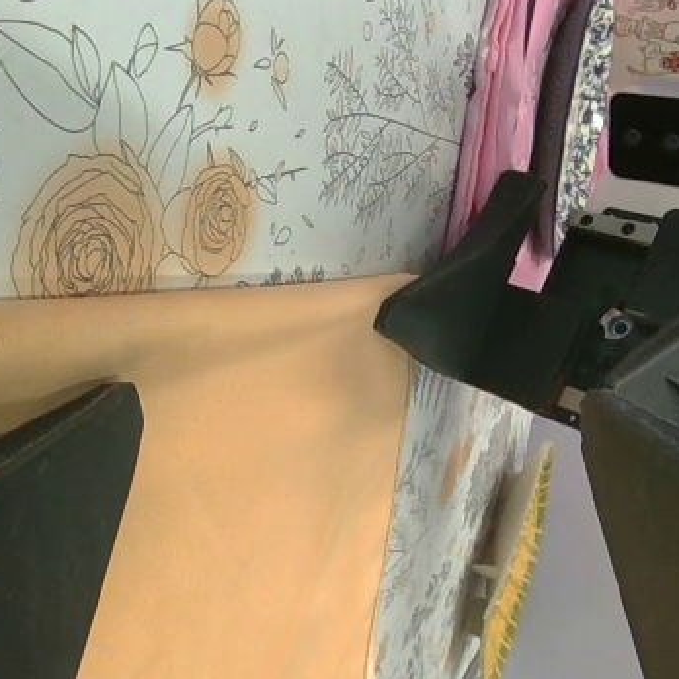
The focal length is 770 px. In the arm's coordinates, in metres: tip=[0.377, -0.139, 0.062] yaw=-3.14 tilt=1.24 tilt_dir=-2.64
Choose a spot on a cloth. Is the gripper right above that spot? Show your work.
Cloth: at (229, 656)
Going straight down, the gripper lands at: (169, 368)
Error right in the image ≈ 0.018 m
Error up in the image ≈ -0.103 m
Image right, in the arm's axes = (cos(yaw), sin(yaw)) = (cos(-3.14), sin(-3.14)) = (-1.000, -0.002)
Image up, in the arm's axes = (-sin(yaw), cos(yaw)) = (0.002, -1.000)
Move = error right × image right + error up × image up = 0.018 × (-1.000, -0.002) + (-0.103) × (0.002, -1.000) = (-0.018, 0.103) m
New position = tip + move = (0.377, -0.139) + (-0.018, 0.103) = (0.359, -0.036) m
Distance to move = √((-0.018)² + 0.103²) = 0.105 m
Lined up (within 0.02 m)? 0.105 ≥ 0.02, so no
